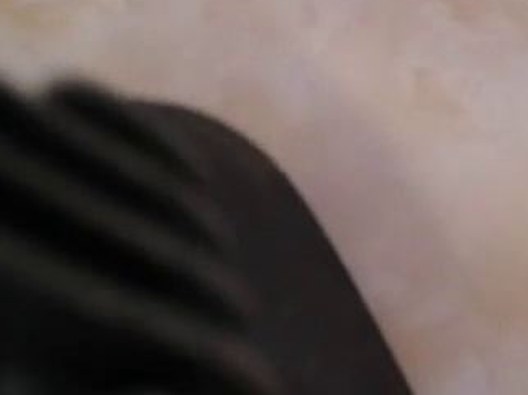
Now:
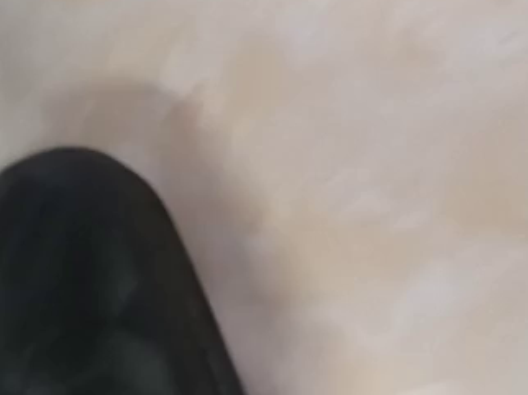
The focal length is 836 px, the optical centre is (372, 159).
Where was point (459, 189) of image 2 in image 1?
[492, 270]
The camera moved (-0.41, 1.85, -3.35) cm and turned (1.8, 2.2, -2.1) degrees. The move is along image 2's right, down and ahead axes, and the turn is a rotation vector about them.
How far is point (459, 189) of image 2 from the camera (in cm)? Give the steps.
Match in image 1: (492, 270)
Lens distortion: small
Without the rotation = (492, 270) rotated by (-1.8, -2.2, 2.1) degrees = (455, 300)
Disparity in y = 300 - 189 = 111 px
Pixels from centre = 300 - 159 = 141 px
Depth = (focal length * move down - pixels from centre * move ahead) / disparity = (836 * 1.85 - 141 * (-3.35)) / 111 = (1546.6 - (-472.35)) / 111 = 2018.95 / 111 = 18.2 cm
